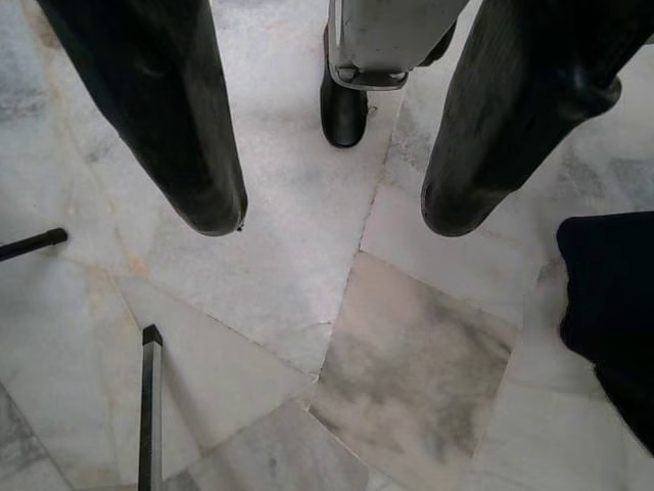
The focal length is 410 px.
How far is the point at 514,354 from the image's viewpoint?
2.249 ft

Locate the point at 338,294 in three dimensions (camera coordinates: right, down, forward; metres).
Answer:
(0.020, 0.070, 0.663)

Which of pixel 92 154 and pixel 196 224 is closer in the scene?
pixel 196 224

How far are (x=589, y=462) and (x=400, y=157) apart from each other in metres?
0.670

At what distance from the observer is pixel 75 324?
0.665 meters

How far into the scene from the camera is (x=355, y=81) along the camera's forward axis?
483mm

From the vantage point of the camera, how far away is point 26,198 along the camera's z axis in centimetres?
63.7

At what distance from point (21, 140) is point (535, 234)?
2.735ft

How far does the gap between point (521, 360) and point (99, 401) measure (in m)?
0.727

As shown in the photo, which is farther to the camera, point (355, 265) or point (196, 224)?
point (355, 265)

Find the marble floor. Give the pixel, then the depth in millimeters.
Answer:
[388, 389], 688 millimeters

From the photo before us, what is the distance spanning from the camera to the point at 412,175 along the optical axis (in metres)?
0.637

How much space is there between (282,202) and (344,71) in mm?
243

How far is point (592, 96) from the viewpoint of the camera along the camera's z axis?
0.234ft

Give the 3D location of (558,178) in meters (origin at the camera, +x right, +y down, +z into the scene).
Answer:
(0.374, -0.118, 0.642)

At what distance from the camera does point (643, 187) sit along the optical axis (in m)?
0.644

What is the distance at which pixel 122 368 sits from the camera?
26.57 inches

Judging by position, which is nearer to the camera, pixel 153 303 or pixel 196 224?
pixel 196 224
